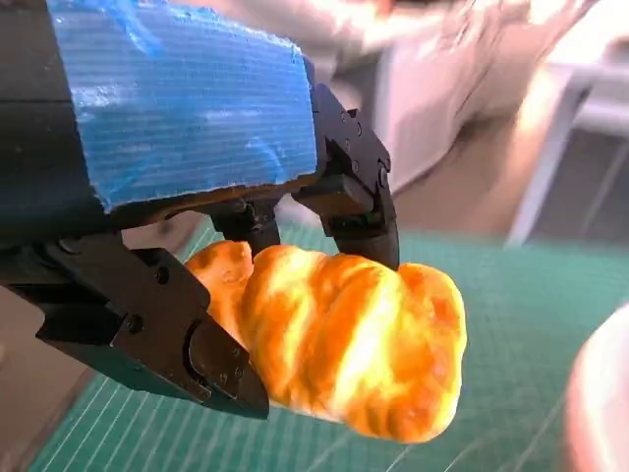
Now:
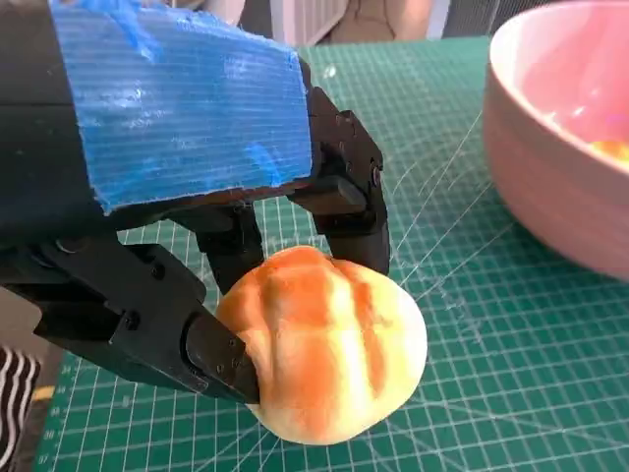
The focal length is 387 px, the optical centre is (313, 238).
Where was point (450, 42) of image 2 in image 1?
[541, 252]
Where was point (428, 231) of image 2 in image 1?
out of view
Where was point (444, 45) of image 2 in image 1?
[533, 255]
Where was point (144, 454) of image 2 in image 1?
out of view
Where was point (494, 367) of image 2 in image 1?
out of view
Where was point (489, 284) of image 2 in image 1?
out of view
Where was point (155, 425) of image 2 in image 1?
out of view
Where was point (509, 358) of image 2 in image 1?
out of view
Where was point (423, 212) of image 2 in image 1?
out of view
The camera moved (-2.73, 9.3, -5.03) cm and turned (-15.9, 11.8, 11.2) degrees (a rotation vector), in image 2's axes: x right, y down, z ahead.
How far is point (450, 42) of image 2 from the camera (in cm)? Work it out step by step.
Same point in image 1: (541, 252)
Lens distortion: small
Without the rotation = (541, 252) rotated by (15.9, -11.8, -11.2) degrees = (439, 111)
Disparity in y = 111 - 42 = 69 px
Pixels from centre = 111 - 238 = -127 px
Depth = (focal length * move down - pixels from centre * move ahead) / disparity = (387 * 9.3 - (-127) * (-5.03)) / 69 = (3599.1 - 638.81) / 69 = 2960.29 / 69 = 42.9 cm
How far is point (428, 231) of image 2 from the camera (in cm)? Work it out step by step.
Same point in image 1: out of view, so can't triangulate
Depth by eye ≈ 24.7 cm
